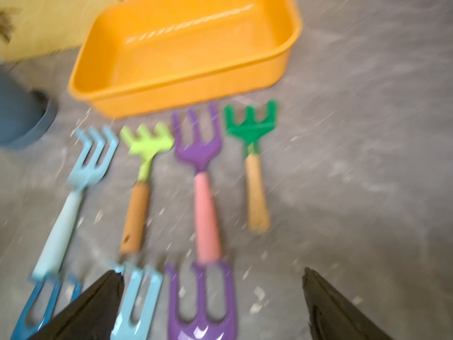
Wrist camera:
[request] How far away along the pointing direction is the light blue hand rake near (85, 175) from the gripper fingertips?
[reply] 20 centimetres.
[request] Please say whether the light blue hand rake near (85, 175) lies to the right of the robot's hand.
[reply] Nope.
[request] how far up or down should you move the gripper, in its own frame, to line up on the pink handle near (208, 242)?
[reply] Down: 7 centimetres.
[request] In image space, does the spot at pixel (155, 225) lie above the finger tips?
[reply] Yep.
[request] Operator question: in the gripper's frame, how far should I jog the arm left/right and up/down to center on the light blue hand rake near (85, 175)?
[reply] Left: 19 centimetres; down: 5 centimetres.
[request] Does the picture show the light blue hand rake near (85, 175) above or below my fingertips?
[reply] Above.
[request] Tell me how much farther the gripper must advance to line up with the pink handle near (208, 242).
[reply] 9 centimetres.
